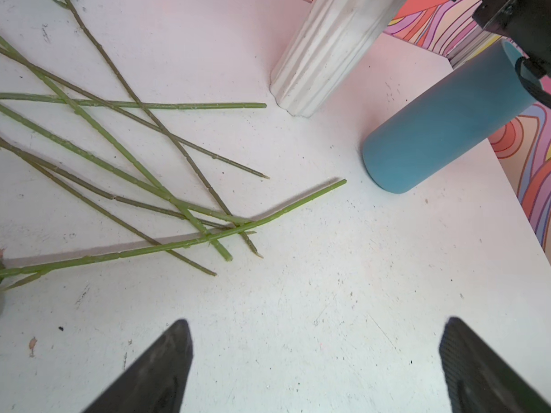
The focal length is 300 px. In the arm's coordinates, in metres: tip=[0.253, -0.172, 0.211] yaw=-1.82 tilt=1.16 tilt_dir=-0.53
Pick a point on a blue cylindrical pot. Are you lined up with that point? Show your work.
Blue cylindrical pot: pixel (472, 102)
Where the gripper would land, going straight down: (178, 368)
Offset right in the picture ≈ 0.214 m
Offset up in the picture ≈ 0.227 m
Picture right, in the arm's axes = (cos(yaw), sin(yaw)) = (cos(-1.82), sin(-1.82)) = (-0.247, -0.969)
Picture up, in the arm's axes = (-sin(yaw), cos(yaw)) = (0.969, -0.247)
Move = offset right × picture right + offset up × picture up = 0.214 × (-0.247, -0.969) + 0.227 × (0.969, -0.247) = (0.167, -0.263) m
Target = tip + move = (0.253, -0.172) + (0.167, -0.263) = (0.420, -0.435) m
Length of the move = √(0.167² + (-0.263)²) = 0.312 m
Lined up (within 0.02 m)? 0.312 ≥ 0.02, so no
